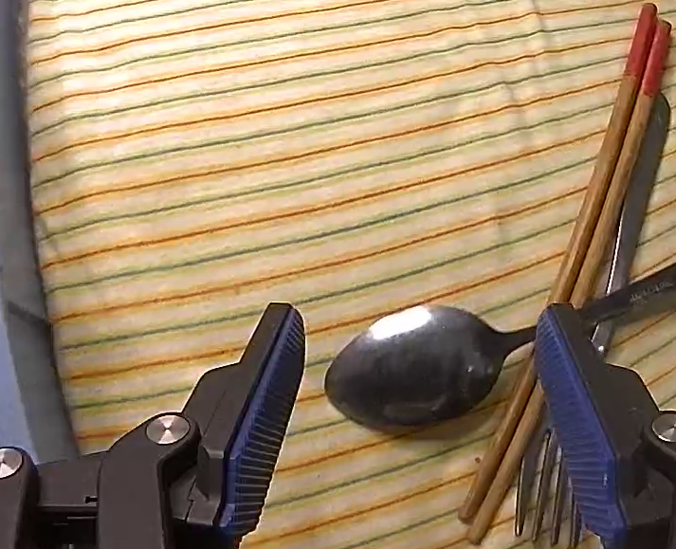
I want to know how far the metal spoon near [418, 366] is from the camera.
1) 8.2 centimetres
2) 16.0 centimetres
2)
Check which of the striped cloth near [338, 67] and point [1, 247] is farther from the camera.
1) point [1, 247]
2) the striped cloth near [338, 67]
2)
Work out how far the metal fork near [636, 191] is from the camera's viewpoint.
1) 34.9 centimetres
2) 19.2 centimetres
2)
Tell me the distance from the viewpoint to point [607, 169].
1) 18.8 centimetres
2) 44.6 centimetres
3) 12.2 centimetres
4) 28.9 centimetres
1)
point [629, 517] or point [480, 297] nearer to camera
1) point [480, 297]
2) point [629, 517]
2)
Does point [535, 82] lie farther from the camera than point [107, 298]?
1) Yes
2) No
1)
Where along the depth axis is point [85, 7], counting from the camera?
1) 18.8 centimetres
2) 11.8 centimetres
1)
